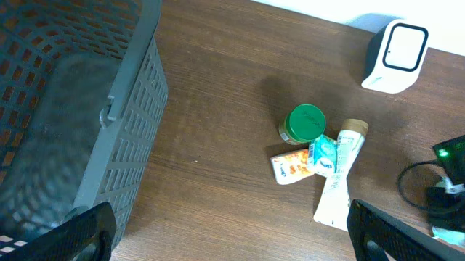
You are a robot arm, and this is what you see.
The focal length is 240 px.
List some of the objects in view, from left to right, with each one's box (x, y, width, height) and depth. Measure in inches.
gray plastic basket: [0, 0, 167, 255], 18.3 in
orange and white packet: [270, 149, 45, 36], 18.2 in
green-lidded jar: [278, 104, 48, 41], 16.6 in
teal packet: [307, 135, 30, 42], 17.8 in
white tube: [314, 119, 54, 112], 17.9 in

